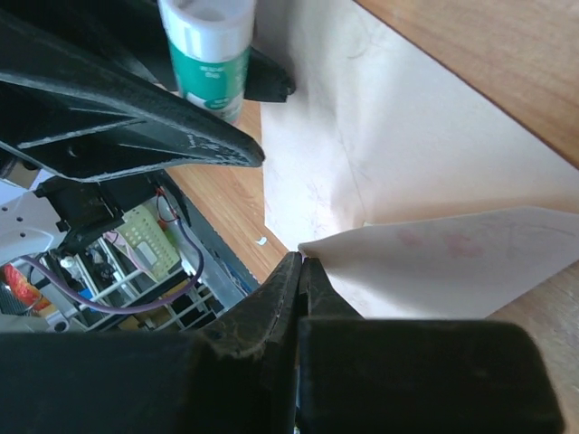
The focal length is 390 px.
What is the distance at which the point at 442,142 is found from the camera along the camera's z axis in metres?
0.089

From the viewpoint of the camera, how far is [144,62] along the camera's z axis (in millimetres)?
138

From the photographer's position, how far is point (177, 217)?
1.959 feet

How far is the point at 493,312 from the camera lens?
0.353ft

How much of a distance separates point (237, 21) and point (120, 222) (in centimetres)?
52.0

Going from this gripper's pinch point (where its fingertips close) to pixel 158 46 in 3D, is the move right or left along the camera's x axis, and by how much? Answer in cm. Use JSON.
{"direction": "left", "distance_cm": 4.6}

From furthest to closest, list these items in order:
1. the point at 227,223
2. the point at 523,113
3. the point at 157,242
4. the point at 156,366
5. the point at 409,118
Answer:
the point at 157,242
the point at 227,223
the point at 409,118
the point at 523,113
the point at 156,366

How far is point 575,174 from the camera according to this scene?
0.066 m

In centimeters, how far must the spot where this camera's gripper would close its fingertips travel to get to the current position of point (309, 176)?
3.5

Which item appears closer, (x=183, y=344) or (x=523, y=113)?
(x=183, y=344)

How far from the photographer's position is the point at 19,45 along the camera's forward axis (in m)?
0.099

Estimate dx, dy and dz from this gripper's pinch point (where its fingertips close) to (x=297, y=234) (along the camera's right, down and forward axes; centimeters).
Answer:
(-0.1, -0.8, 6.2)

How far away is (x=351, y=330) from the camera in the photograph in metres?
0.033

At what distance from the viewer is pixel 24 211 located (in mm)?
461

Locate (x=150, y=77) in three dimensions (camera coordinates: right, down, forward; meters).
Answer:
(-0.050, -0.051, 0.145)

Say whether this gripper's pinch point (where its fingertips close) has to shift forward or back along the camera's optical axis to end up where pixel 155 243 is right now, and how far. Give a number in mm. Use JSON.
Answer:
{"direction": "forward", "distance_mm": 808}

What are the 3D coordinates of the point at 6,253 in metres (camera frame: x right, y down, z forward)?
(-0.309, 0.040, 0.447)

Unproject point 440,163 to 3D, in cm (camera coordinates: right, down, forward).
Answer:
(3.7, -1.3, 9.3)

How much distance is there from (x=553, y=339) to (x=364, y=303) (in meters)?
0.088

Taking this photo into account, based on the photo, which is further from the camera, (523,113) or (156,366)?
(523,113)

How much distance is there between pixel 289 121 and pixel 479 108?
82 millimetres

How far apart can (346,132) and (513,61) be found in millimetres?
59

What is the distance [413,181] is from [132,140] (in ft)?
0.313

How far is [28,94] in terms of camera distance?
0.127m

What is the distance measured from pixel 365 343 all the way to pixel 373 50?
0.079 m

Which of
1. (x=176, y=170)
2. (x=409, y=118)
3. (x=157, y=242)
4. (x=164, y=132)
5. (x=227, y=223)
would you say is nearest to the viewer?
(x=409, y=118)

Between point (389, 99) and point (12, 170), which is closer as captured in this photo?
point (389, 99)
